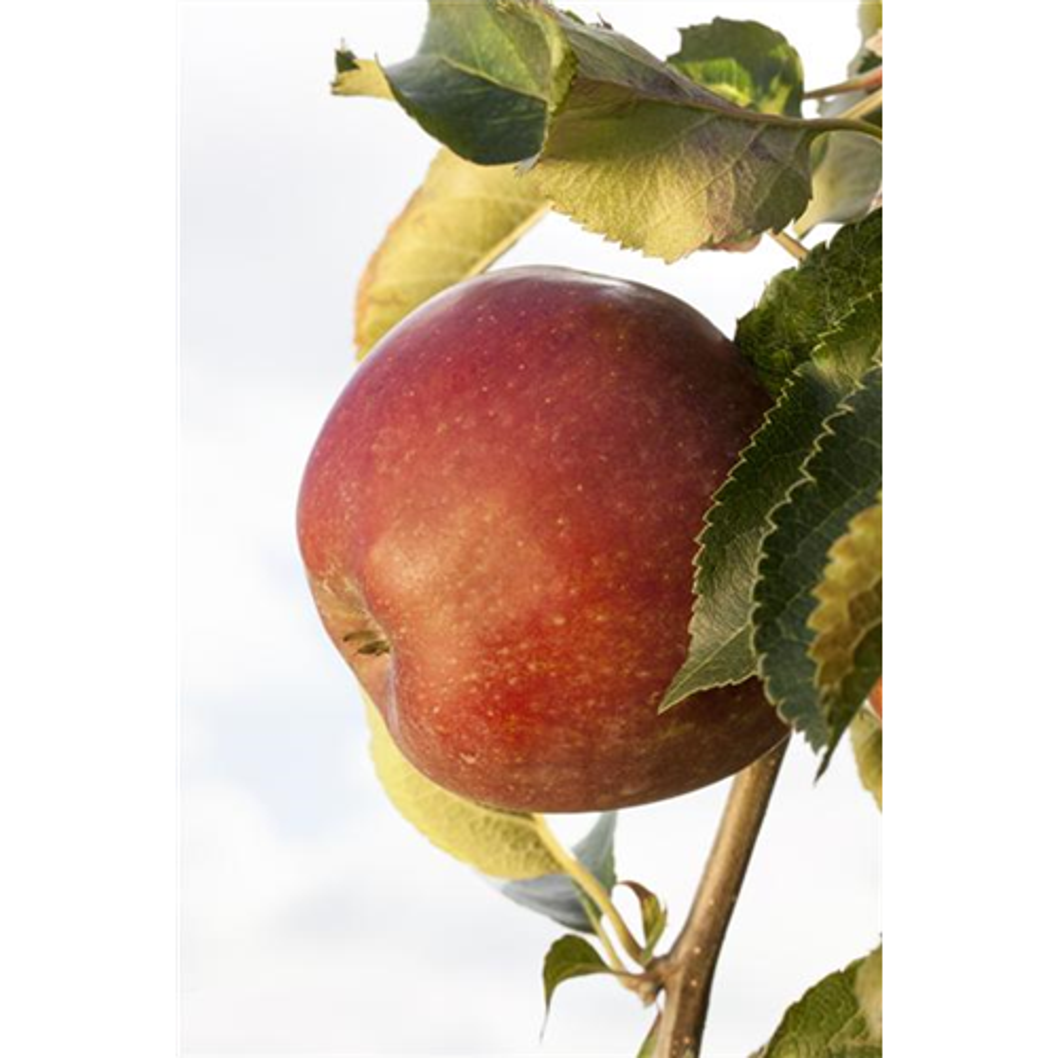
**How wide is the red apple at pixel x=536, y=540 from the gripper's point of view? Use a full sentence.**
Side to side, the width of the red apple at pixel x=536, y=540 is about 7.3 cm.

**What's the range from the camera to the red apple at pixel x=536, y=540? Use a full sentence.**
The distance from the camera to the red apple at pixel x=536, y=540 is 33.5 cm.

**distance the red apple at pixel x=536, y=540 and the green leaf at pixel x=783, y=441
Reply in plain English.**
Straight-line distance, the red apple at pixel x=536, y=540 to the green leaf at pixel x=783, y=441: 4.3 cm.

